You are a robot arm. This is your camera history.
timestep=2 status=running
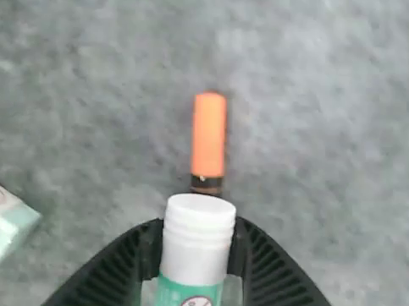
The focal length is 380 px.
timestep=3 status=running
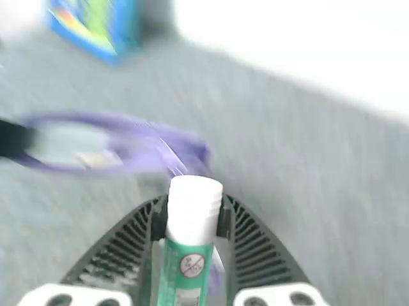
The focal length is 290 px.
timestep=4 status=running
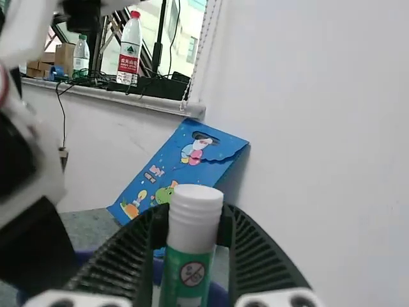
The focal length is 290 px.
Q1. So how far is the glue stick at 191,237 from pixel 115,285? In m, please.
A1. 0.040 metres.

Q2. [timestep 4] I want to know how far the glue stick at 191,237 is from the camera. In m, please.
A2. 0.113 metres.

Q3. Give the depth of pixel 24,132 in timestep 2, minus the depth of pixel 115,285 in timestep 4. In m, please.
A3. 0.056 metres.

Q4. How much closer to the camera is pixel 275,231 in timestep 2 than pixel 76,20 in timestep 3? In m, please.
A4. 0.390 metres.

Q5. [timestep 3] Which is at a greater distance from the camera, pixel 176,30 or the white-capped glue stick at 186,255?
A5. Pixel 176,30.

